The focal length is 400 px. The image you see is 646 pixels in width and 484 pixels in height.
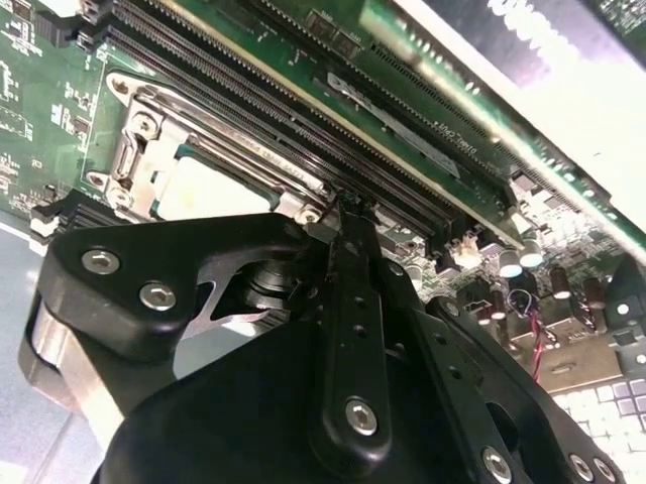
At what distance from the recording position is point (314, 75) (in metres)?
0.10

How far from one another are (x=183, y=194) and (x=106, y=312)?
10.1 cm

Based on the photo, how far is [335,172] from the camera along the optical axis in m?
0.15

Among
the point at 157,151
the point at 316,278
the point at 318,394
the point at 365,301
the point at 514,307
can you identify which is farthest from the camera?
the point at 514,307

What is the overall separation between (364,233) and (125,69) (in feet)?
0.32

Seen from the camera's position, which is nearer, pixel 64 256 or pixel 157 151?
pixel 64 256

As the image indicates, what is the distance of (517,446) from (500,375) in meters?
0.02

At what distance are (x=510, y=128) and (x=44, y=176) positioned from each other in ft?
0.65

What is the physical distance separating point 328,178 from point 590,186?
0.10 m

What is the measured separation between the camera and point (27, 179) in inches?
7.19

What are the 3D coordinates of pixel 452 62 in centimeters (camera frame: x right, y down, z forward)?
(1.5, -2.1, 4.6)

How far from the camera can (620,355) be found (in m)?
0.16

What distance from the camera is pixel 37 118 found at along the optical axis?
0.504 feet

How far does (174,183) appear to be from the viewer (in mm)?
156

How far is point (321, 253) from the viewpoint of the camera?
0.12 m

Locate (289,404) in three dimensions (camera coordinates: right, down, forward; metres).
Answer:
(-0.005, 0.027, 0.066)

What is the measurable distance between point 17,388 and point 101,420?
15.2cm

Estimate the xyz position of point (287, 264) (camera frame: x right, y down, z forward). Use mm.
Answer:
(-10, 7, 114)

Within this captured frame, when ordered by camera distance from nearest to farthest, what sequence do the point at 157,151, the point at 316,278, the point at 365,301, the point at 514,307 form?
1. the point at 365,301
2. the point at 316,278
3. the point at 157,151
4. the point at 514,307

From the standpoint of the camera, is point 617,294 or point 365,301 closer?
point 365,301

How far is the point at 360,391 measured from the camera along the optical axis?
0.07 meters

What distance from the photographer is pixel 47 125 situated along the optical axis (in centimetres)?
15.5

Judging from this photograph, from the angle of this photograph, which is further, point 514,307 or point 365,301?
point 514,307
